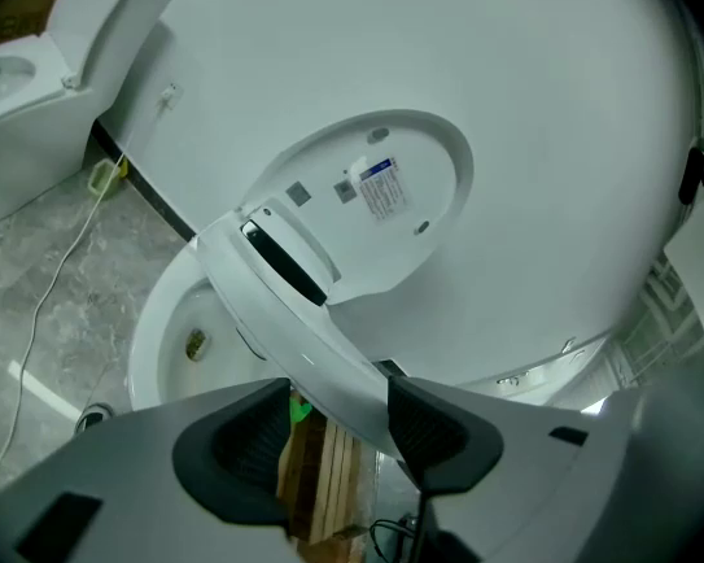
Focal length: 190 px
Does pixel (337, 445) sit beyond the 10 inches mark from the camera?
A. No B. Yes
B

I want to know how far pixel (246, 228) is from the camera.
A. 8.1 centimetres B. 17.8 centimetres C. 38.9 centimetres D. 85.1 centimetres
C

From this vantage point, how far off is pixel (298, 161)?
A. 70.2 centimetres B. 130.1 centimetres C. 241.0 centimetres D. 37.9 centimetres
D

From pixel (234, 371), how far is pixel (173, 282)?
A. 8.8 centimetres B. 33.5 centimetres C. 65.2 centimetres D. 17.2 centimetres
B

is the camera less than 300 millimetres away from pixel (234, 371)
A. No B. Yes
A

